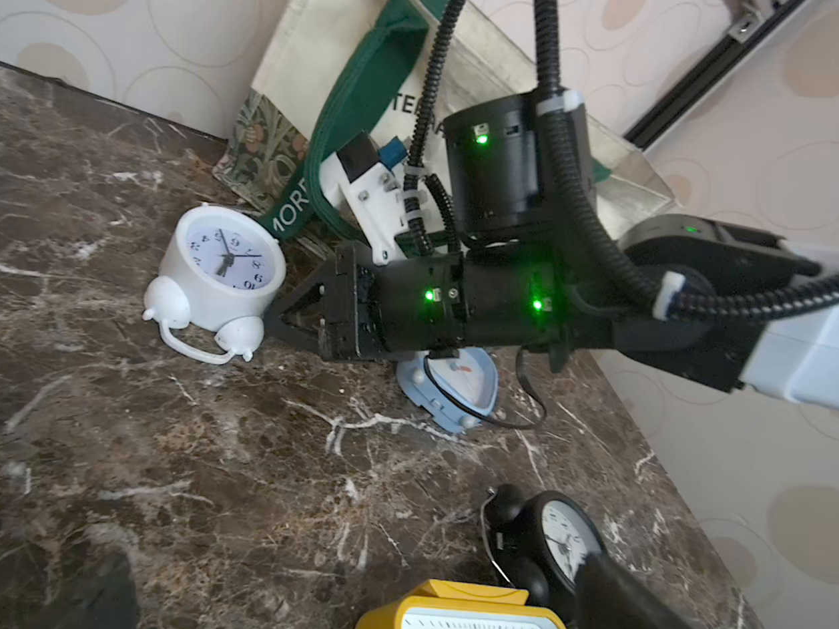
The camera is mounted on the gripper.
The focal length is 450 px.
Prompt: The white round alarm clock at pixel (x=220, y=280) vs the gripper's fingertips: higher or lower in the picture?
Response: higher

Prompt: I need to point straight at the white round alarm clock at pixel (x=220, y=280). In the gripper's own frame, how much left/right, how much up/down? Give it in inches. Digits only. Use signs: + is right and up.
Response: (-3.9, -1.3)

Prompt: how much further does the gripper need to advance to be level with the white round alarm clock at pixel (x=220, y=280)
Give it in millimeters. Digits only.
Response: 248

